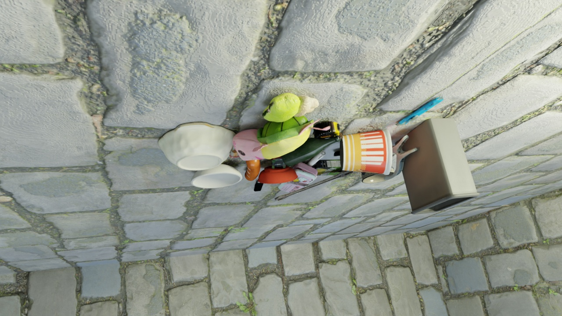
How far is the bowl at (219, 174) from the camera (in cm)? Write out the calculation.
Opposite edges: (191, 184), (238, 171)
Real size ≈ 14.3 cm
Size in pixels = √((238 − 191)² + (184 − 171)²) = 49 px
Focal length ≈ 400 px
Depth = focal length × real size / size in pixels = 400 × 14.3 / 49 = 116.7 cm
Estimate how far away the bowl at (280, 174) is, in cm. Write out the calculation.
Opposite edges: (258, 176), (297, 175)
Real size ≈ 11.6 cm
Size in pixels = √((297 − 258)² + (176 − 175)²) = 39 px
Depth = focal length × real size / size in pixels = 400 × 11.6 / 39 = 119.0 cm
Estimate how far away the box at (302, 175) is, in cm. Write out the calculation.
Opposite edges: (307, 164), (286, 192)
Real size ≈ 11.6 cm
Size in pixels = √((307 − 286)² + (192 − 164)²) = 35 px
Depth = focal length × real size / size in pixels = 400 × 11.6 / 35 = 132.6 cm
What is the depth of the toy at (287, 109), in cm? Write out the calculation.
Opposite edges: (262, 117), (317, 99)
Real size ≈ 11.9 cm
Size in pixels = √((317 − 262)² + (117 − 99)²) = 58 px
Depth = focal length × real size / size in pixels = 400 × 11.9 / 58 = 82.1 cm
